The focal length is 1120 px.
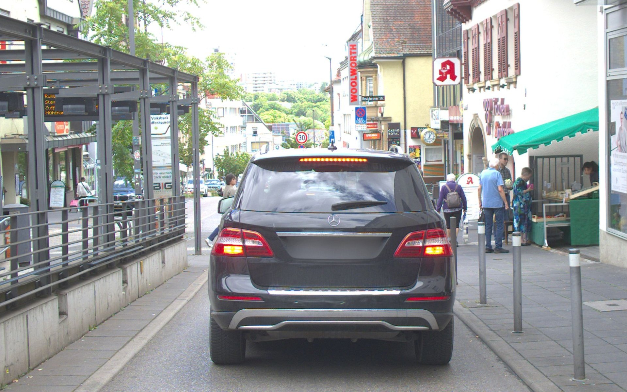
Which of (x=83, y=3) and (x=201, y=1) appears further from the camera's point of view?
(x=83, y=3)

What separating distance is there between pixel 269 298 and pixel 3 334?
1836mm

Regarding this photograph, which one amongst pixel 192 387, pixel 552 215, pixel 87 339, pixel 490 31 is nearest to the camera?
pixel 192 387

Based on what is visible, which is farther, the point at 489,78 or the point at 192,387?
the point at 489,78

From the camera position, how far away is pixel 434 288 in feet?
26.3

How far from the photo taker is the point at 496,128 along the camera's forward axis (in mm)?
28603

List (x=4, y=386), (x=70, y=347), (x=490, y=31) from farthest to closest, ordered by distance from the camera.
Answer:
(x=490, y=31) > (x=70, y=347) > (x=4, y=386)

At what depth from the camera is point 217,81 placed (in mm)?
25717

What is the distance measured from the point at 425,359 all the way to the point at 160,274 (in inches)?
247

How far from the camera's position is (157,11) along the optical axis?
25626mm

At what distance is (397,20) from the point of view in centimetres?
5994

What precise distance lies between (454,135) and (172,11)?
24.9 m

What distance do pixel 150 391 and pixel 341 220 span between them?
181 centimetres

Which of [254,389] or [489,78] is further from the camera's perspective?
[489,78]

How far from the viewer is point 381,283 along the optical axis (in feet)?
26.4

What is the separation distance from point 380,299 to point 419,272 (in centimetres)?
35

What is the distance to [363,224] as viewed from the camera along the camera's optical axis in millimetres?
8055

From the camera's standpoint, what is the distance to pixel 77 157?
55.7 meters

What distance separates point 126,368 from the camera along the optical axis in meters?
8.79

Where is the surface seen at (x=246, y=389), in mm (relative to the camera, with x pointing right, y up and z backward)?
(-462, -1405, -8000)

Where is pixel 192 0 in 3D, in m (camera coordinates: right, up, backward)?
(-2.73, 4.37, -25.67)

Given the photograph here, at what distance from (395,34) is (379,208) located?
52089mm

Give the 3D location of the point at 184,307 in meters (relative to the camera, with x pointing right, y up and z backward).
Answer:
(-1.46, -1.32, -12.86)
